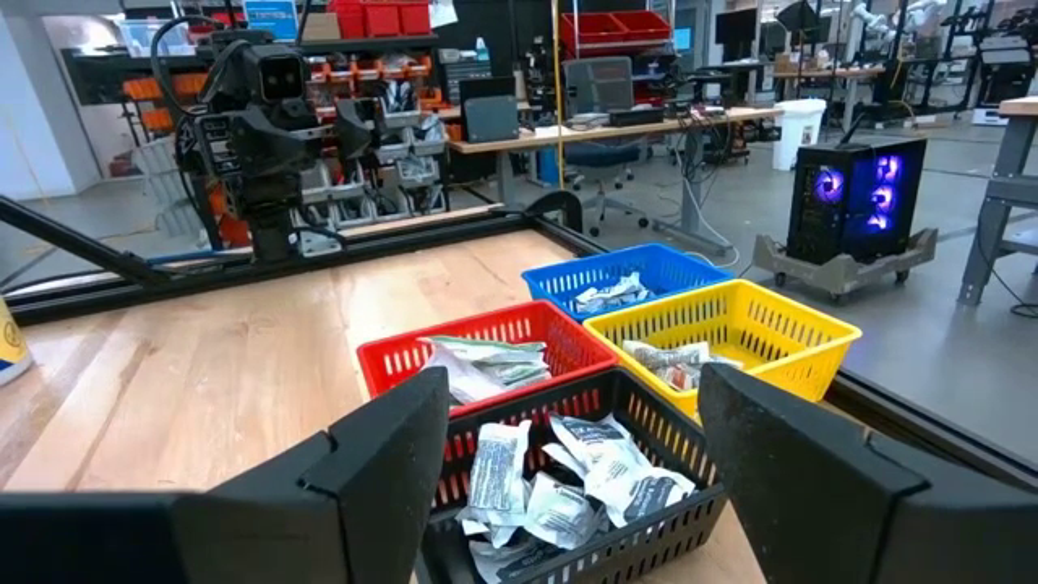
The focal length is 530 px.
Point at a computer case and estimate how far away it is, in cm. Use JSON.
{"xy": [855, 187], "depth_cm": 216.2}
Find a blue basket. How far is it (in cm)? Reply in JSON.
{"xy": [672, 273], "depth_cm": 50.3}
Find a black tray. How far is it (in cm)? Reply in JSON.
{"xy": [625, 552], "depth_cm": 23.7}
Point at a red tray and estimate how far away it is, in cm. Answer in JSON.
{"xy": [527, 323], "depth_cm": 42.1}
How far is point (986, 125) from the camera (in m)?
4.86
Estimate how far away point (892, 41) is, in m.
4.45
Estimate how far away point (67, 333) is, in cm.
57.8
